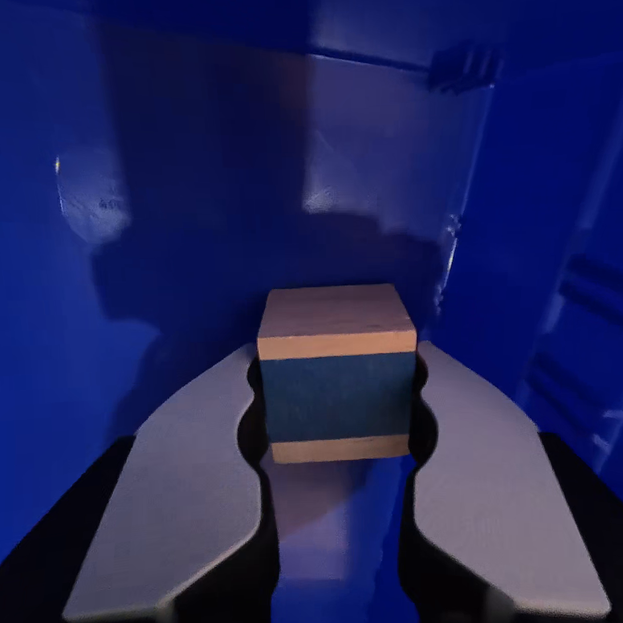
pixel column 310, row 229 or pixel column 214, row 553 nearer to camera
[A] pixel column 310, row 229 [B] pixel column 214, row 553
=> B
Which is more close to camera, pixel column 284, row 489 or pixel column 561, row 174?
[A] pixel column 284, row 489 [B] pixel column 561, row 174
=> B
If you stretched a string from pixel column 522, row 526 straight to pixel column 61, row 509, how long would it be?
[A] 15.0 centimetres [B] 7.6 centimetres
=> B
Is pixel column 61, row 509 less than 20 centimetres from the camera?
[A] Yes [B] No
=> A
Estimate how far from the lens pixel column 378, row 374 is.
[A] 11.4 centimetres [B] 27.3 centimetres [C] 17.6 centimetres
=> A
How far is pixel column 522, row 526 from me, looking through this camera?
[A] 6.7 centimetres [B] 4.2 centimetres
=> A
